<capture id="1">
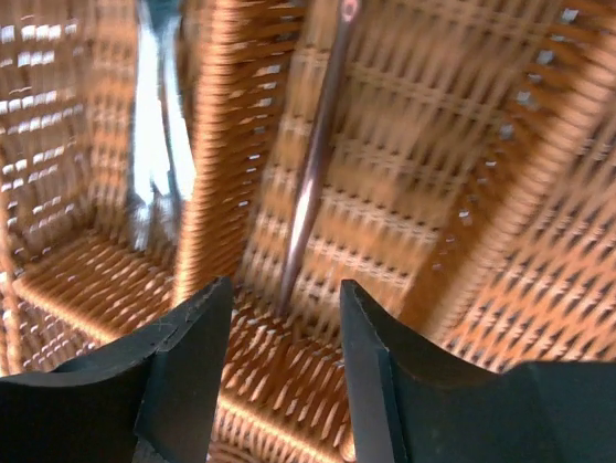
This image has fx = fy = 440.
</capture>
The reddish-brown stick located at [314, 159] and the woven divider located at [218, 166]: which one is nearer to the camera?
woven divider
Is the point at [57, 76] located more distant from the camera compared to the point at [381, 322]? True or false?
true
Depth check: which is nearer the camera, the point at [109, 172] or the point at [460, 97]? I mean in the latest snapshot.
point at [460, 97]
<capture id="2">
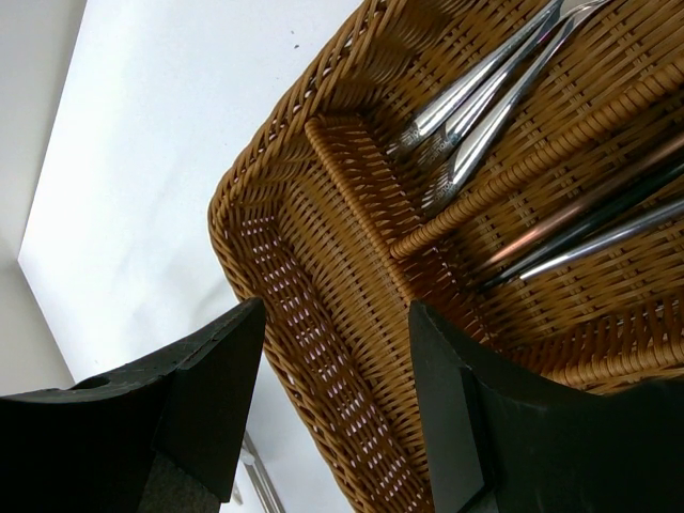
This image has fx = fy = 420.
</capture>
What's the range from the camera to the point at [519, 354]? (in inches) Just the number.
9.1
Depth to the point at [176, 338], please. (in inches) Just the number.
19.7
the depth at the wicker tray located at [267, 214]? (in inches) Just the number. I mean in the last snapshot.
12.6
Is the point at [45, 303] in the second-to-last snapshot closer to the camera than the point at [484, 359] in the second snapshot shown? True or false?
false
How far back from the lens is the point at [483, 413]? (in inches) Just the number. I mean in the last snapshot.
2.6
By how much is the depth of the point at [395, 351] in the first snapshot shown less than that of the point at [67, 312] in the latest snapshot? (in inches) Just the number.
24.9
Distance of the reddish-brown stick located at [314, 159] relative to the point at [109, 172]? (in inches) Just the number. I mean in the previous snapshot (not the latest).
4.4
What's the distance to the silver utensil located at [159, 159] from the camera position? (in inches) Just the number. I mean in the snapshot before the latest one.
7.8
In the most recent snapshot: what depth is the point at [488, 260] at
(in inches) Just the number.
9.2
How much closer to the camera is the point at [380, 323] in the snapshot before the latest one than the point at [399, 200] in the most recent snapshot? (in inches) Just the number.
5.7
